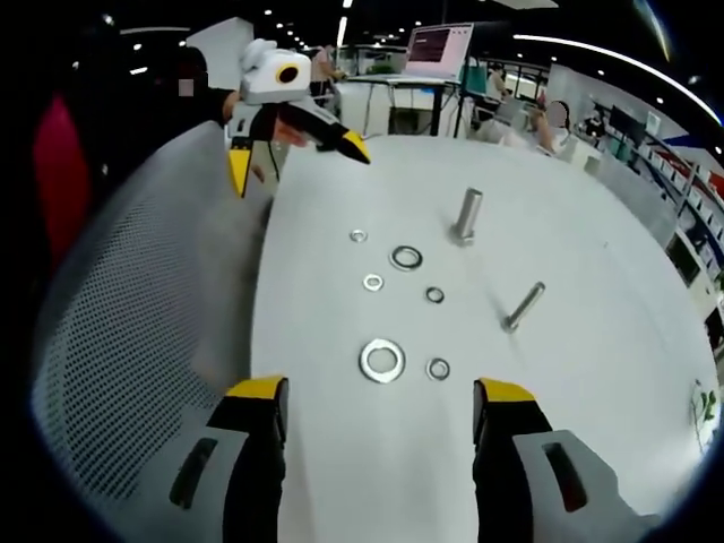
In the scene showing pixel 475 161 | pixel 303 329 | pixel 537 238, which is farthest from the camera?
pixel 475 161

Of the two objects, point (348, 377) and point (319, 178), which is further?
point (319, 178)

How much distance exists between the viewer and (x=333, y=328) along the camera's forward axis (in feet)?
0.633

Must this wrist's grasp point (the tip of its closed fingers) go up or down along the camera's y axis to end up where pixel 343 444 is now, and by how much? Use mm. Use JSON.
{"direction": "down", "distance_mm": 51}

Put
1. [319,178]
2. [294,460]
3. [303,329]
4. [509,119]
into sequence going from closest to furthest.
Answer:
[294,460], [303,329], [319,178], [509,119]

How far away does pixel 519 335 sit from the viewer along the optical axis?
18.6 cm

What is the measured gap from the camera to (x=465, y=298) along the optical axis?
0.214m

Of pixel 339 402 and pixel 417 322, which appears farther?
pixel 417 322

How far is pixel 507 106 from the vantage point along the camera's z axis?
6.277 ft

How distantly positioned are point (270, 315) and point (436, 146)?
53.2cm

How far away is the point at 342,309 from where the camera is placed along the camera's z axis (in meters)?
0.205

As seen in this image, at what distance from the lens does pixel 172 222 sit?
0.154m

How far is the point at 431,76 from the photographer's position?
554 mm

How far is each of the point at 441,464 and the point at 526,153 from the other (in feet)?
2.806

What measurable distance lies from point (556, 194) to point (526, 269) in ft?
1.128

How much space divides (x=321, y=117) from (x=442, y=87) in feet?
1.876

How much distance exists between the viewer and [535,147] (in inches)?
55.32

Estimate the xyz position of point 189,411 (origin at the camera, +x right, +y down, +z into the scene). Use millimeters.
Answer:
(-122, 91, 108)

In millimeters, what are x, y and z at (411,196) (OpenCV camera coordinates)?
(59, -117, 333)

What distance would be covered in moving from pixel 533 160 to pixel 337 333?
763 mm

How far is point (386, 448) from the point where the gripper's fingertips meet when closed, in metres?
0.054

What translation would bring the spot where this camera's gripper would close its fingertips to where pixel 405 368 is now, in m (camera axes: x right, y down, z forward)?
(0.022, 0.007, 0.045)

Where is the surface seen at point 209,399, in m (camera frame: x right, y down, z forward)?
(-0.118, 0.091, 0.131)

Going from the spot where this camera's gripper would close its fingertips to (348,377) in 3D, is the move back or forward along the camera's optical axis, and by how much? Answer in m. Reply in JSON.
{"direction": "forward", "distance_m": 0.040}

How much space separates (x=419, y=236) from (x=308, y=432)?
226mm

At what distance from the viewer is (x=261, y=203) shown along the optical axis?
12.12 inches

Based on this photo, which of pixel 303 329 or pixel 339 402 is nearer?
pixel 339 402
